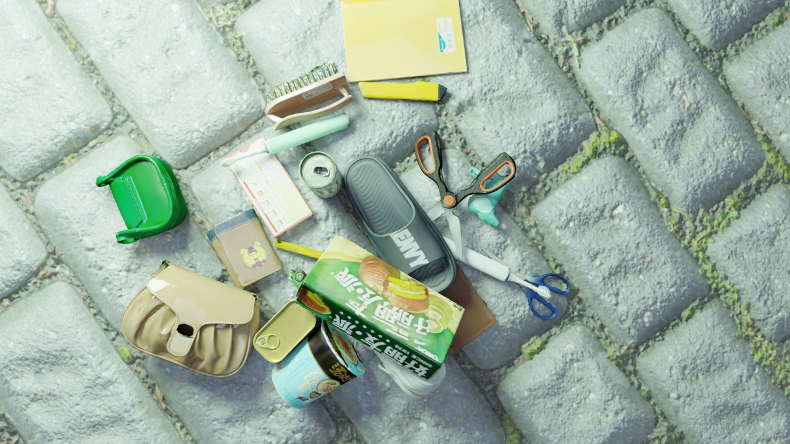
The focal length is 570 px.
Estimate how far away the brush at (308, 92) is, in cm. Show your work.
Edge pixels: (266, 116), (346, 79)
Real size across the view ≈ 14.7 cm
Apparent size = sqrt((346 - 266)^2 + (116 - 79)^2) = 88 px
Depth = focal length * real size / apparent size = 570 * 14.7 / 88 = 95.2 cm
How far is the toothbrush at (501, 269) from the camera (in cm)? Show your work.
Edge pixels: (448, 246), (550, 295)
Real size across the view ≈ 19.1 cm
Apparent size = sqrt((550 - 448)^2 + (295 - 246)^2) = 113 px
Depth = focal length * real size / apparent size = 570 * 19.1 / 113 = 96.3 cm
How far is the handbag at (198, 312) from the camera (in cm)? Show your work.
Edge pixels: (129, 302), (252, 347)
Real size across the view ≈ 20.7 cm
Apparent size = sqrt((252 - 129)^2 + (347 - 302)^2) = 131 px
Depth = focal length * real size / apparent size = 570 * 20.7 / 131 = 90.1 cm
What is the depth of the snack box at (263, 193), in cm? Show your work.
Edge pixels: (243, 147), (294, 226)
Real size across the view ≈ 15.9 cm
Apparent size = sqrt((294 - 243)^2 + (226 - 147)^2) = 94 px
Depth = focal length * real size / apparent size = 570 * 15.9 / 94 = 96.4 cm
